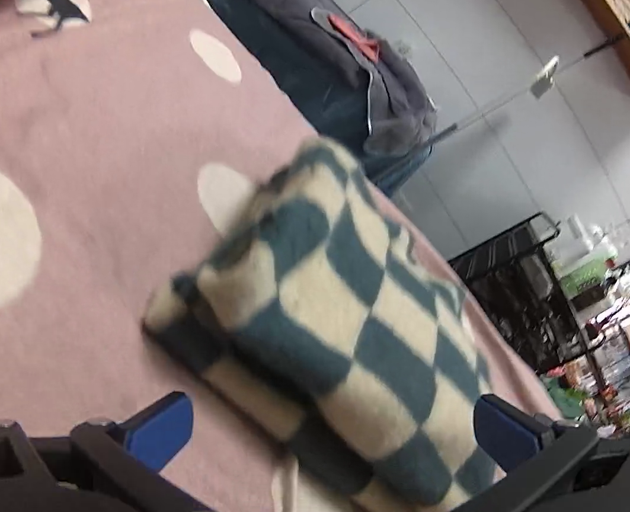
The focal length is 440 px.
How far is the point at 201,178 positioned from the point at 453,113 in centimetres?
134.0

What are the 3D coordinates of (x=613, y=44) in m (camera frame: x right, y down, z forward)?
(0.991, -0.745, 1.112)

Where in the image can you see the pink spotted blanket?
[31,117]

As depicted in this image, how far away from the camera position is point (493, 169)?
1.41m

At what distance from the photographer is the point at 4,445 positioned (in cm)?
7.2

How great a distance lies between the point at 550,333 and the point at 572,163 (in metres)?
0.64

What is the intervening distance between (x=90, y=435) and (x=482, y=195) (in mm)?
1519

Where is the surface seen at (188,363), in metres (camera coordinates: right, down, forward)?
(-0.052, 0.043, 0.170)

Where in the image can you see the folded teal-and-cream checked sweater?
[345, 313]

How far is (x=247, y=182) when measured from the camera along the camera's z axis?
29.8cm

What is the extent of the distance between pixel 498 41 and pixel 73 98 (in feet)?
4.81

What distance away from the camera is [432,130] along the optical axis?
3.519ft

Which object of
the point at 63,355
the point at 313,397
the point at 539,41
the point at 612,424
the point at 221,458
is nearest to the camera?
the point at 63,355

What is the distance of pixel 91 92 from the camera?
0.679ft

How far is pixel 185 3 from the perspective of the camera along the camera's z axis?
1.229 ft

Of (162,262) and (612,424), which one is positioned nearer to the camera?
(162,262)

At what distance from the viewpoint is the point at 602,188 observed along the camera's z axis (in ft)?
4.21

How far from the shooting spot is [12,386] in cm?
10.7

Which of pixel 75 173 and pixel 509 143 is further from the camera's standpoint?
pixel 509 143
